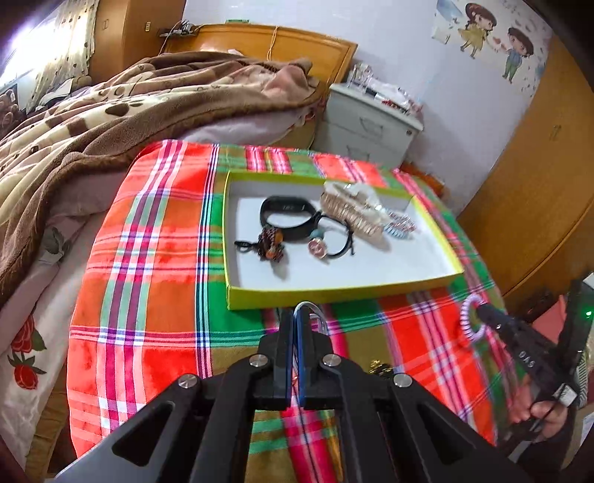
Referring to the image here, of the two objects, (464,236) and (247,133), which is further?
(247,133)

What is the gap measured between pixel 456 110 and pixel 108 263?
1.547 metres

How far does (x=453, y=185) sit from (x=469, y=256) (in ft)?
3.807

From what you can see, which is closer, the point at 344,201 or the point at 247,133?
the point at 344,201

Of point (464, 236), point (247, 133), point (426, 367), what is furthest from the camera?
point (247, 133)

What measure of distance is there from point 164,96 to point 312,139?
0.625 metres

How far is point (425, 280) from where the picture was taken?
0.205 metres

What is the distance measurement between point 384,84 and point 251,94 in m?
0.695

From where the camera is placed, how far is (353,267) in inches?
9.16

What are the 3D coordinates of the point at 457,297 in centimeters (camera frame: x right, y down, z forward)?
(22.4, 5.7, 25.1)

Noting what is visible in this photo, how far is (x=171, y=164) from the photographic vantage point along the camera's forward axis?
0.861 ft

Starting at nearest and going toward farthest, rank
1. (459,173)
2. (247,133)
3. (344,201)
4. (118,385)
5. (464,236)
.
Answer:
(118,385)
(344,201)
(464,236)
(247,133)
(459,173)

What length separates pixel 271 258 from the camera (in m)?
0.193

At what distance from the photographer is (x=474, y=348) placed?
0.206 meters

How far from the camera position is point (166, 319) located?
0.151 m

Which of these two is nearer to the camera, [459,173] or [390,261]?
[390,261]

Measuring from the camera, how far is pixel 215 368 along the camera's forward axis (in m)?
0.141

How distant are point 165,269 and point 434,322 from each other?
0.282m

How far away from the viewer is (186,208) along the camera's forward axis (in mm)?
225

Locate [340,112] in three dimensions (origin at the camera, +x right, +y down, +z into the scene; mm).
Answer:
(186, -575, 774)

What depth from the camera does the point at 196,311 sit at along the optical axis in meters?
0.163

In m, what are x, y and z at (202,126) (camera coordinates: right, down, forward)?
(-0.197, -0.277, 0.408)

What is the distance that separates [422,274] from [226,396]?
0.270 meters
